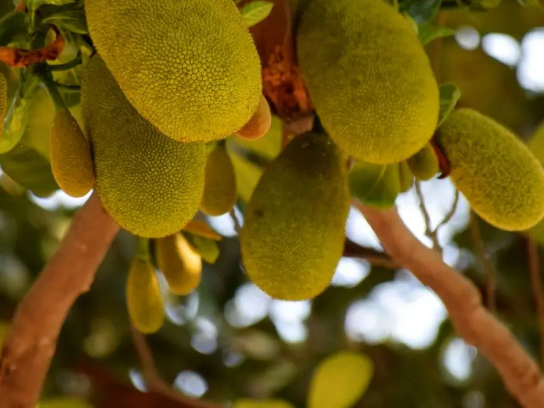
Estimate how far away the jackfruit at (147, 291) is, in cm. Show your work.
Opposite edges: (136, 257), (151, 333)
True size: about 7.8 cm
Apparent size = sqrt((151 - 136)^2 + (333 - 257)^2) = 77 px
Focal length: about 1810 px
Distance from the camera = focal length * true size / apparent size = 1810 * 7.8 / 77 = 183.4 cm
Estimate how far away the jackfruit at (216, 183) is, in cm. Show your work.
Opposite edges: (224, 140), (214, 216)
True size: about 7.1 cm
Apparent size = sqrt((224 - 214)^2 + (216 - 140)^2) = 77 px
Distance from the camera = focal length * true size / apparent size = 1810 * 7.1 / 77 = 166.9 cm
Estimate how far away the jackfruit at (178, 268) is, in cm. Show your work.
Opposite edges: (178, 232), (178, 295)
True size: about 6.2 cm
Apparent size = 295 - 232 = 63 px
Distance from the camera = focal length * true size / apparent size = 1810 * 6.2 / 63 = 178.1 cm
